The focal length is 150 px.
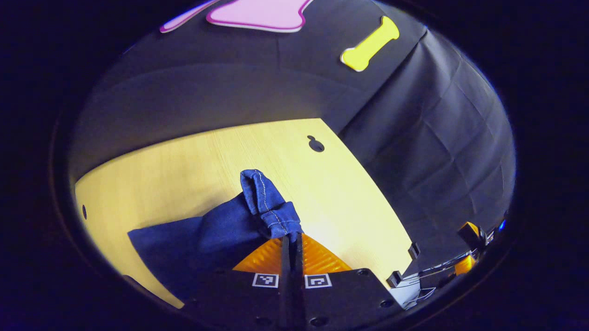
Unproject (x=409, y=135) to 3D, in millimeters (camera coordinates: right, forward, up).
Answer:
(581, 571, 178)

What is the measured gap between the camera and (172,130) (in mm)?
235

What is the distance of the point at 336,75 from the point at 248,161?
1.114 ft

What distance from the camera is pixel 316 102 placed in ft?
1.364

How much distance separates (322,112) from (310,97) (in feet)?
0.462

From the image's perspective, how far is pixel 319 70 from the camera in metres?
0.273

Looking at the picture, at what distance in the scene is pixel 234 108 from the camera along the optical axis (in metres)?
0.291

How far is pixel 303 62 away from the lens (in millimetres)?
232

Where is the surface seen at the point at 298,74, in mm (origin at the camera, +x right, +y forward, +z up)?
(8, 264, 222)

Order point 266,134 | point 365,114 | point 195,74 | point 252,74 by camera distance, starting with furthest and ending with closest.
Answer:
point 365,114
point 266,134
point 252,74
point 195,74

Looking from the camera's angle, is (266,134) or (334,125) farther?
(334,125)

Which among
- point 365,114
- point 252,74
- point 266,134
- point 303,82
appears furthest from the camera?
point 365,114

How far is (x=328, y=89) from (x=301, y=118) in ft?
0.514

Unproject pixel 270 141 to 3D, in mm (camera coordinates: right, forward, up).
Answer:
(-67, 402, 75)

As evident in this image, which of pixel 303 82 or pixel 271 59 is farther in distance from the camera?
pixel 303 82

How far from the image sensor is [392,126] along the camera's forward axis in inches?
24.34

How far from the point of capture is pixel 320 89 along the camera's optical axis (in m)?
0.352

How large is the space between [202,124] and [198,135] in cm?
6.4

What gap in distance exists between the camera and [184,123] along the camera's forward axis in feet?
0.794

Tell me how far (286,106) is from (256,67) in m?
0.181

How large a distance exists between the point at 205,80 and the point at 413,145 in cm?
83.5

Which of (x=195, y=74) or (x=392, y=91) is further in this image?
(x=392, y=91)

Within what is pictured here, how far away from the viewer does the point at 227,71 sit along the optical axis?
0.183 m
